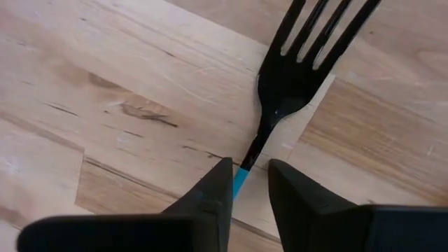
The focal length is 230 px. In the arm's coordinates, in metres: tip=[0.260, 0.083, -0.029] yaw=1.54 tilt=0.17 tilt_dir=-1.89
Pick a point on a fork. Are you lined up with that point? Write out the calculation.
Fork: at (281, 96)
Where the gripper would land: (250, 164)
Gap right in the picture ≈ 0.011 m
Gap up in the picture ≈ 0.036 m
Picture right, in the arm's axes = (cos(yaw), sin(yaw)) = (cos(1.54), sin(1.54)) = (0.031, 1.000)
Picture up, in the arm's axes = (-sin(yaw), cos(yaw)) = (-1.000, 0.031)
Move = gap right × picture right + gap up × picture up = 0.011 × (0.031, 1.000) + 0.036 × (-1.000, 0.031) = (-0.036, 0.012) m
Target = tip + move = (0.260, 0.083) + (-0.036, 0.012) = (0.224, 0.095) m
Distance to move = √((-0.036)² + 0.012²) = 0.038 m
Lined up (within 0.02 m)? 0.038 ≥ 0.02, so no
